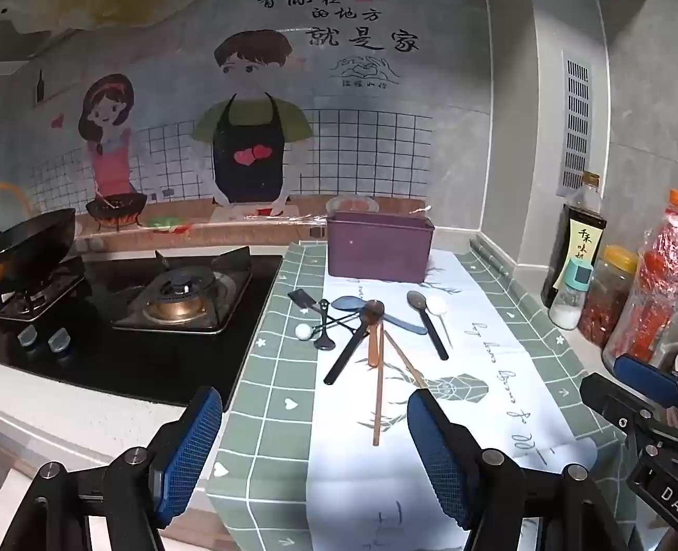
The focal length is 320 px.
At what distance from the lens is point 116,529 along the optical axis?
0.038 meters

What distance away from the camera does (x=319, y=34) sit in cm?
53.7

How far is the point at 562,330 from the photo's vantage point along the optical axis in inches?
17.67

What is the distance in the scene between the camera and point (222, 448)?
0.247m

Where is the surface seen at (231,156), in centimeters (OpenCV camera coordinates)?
(-23.4, -27.2, 65.2)

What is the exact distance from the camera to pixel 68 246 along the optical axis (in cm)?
52.8

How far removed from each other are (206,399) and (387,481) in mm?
197

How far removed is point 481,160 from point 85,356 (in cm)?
84.8

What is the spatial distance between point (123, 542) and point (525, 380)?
42.8 centimetres

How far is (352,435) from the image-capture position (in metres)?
0.278

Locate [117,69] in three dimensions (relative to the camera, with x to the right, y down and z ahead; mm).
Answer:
(-524, -534, 525)

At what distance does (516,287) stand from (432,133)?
0.367 metres

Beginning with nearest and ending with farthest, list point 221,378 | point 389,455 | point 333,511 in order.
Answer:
1. point 333,511
2. point 389,455
3. point 221,378

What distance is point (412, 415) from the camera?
0.350 ft

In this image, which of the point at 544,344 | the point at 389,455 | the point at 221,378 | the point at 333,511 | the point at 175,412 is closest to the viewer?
the point at 333,511

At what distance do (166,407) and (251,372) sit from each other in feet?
0.353

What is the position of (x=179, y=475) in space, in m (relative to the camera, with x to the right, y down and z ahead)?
(-0.042, 0.053, 0.065)

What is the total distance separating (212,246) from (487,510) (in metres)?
0.764

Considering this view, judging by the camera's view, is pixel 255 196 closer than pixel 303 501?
No

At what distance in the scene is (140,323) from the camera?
0.412 m

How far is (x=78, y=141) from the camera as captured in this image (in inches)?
23.36

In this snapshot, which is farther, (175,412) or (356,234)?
(356,234)

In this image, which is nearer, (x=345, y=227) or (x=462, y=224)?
(x=345, y=227)
